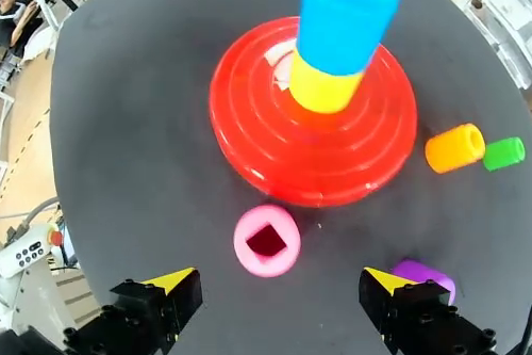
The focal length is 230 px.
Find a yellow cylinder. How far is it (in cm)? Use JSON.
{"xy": [321, 93], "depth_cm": 12.6}
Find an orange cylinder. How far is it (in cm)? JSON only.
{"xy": [456, 147], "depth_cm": 13.5}
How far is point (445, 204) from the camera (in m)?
0.17
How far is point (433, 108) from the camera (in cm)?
17.7
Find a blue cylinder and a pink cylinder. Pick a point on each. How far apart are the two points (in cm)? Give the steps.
Blue cylinder: pixel (346, 30), depth ≈ 7.3 cm
Pink cylinder: pixel (267, 232), depth ≈ 11.5 cm
Difference in the image plane ≈ 9.4 cm
Depth difference = 11.5 − 7.3 = 4.2 cm
Distance = √(difference in the image plane² + depth difference²) = √(9.4² + 4.2²) = 10.3 cm
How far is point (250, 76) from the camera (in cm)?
14.8
